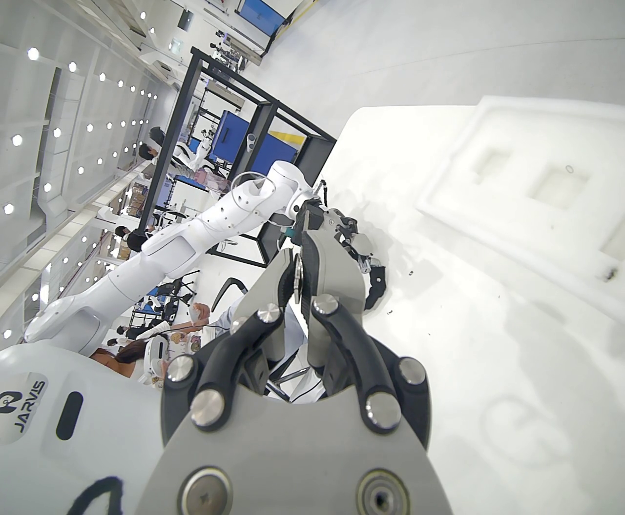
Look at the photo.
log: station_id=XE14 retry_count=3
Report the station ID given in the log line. XE14
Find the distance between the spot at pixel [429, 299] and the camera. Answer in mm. 379
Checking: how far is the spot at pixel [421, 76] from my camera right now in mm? 1290
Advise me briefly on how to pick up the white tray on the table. Grip it by its raised edge.
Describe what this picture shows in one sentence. A wrist camera looks past a grey and black gripper at a white table with a white recessed tray, with a white robot arm, a black frame and people in a large, brightly lit room behind.
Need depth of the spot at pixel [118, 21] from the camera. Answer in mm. 3980
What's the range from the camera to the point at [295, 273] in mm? 116
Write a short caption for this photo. Robot gripper over a white table
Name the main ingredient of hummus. Chickpeas
